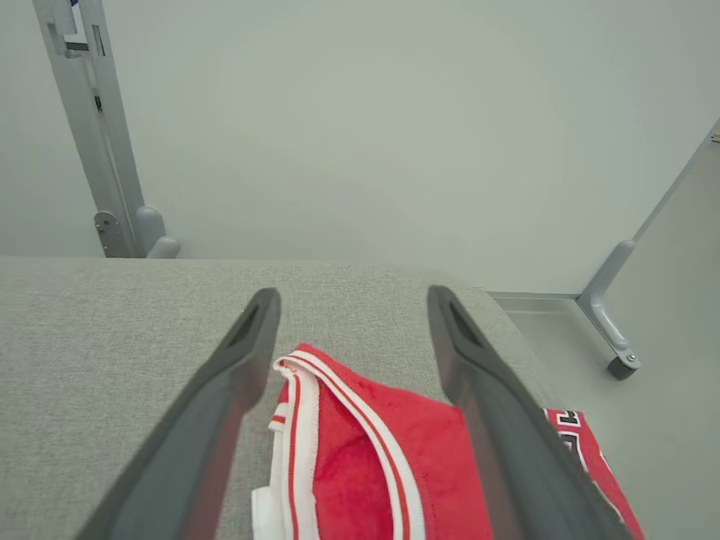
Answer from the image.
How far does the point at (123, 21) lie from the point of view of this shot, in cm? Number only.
38.0
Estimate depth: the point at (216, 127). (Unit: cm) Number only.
46.9
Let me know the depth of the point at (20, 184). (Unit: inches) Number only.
18.4
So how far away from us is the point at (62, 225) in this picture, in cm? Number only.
51.7
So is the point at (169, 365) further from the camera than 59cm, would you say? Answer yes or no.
No
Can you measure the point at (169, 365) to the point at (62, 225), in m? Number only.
0.440
